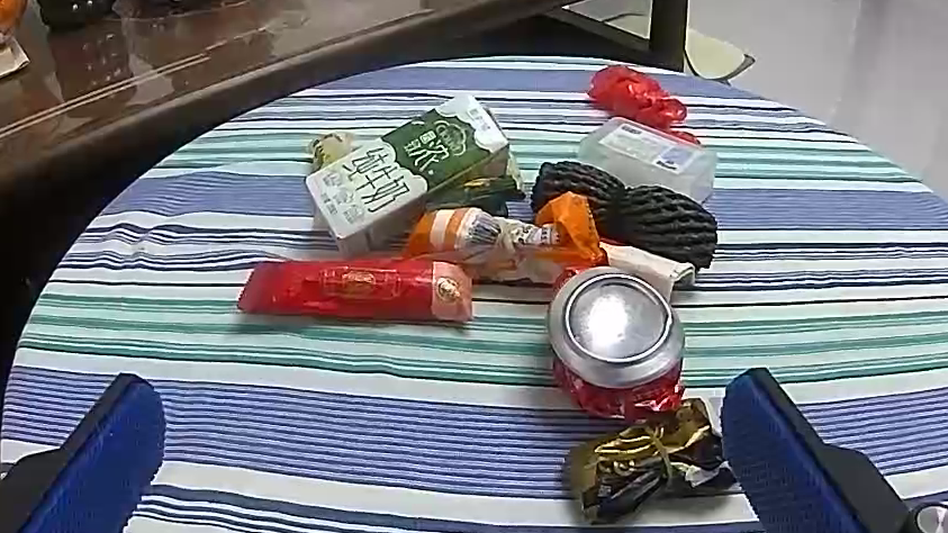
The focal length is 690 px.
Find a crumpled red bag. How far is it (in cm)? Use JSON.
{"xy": [634, 96], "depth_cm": 54.9}
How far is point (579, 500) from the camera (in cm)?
28.2
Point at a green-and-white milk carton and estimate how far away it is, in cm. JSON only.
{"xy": [409, 171], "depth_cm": 41.1}
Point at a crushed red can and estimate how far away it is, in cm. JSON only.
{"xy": [617, 340], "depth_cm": 29.7}
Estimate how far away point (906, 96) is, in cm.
163.9
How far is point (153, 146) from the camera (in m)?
0.549
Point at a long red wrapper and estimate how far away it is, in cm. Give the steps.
Position in the image: (359, 289)
Edge pixels: (246, 283), (471, 293)
Size in pixels = sqrt((471 - 246)^2 + (293 - 283)^2) = 225 px
True size ≈ 12.6 cm
Distance from the camera = focal length * true size / size in pixels = 690 * 12.6 / 225 = 38.6 cm
